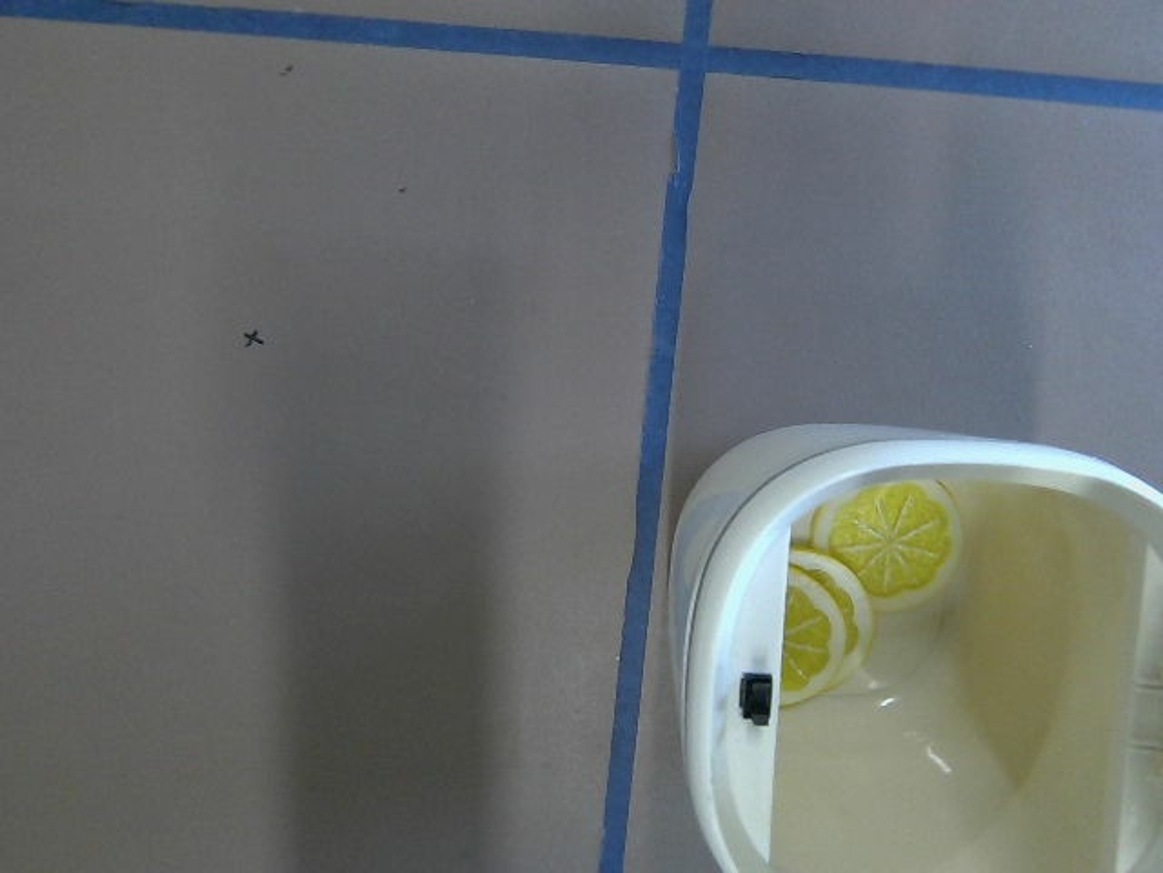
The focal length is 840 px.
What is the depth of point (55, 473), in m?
0.348
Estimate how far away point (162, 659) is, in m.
0.353
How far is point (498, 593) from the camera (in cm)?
34.7
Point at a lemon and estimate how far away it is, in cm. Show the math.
Location: (894, 531)
Endpoints: (842, 562), (959, 523)
Span in pixels = √((959 - 842)² + (562 - 523)²) = 123 px
Actual span ≈ 4.9 cm
Distance from the camera = focal length · actual span / span in pixels = 840 · 4.9 / 123 = 33.5 cm
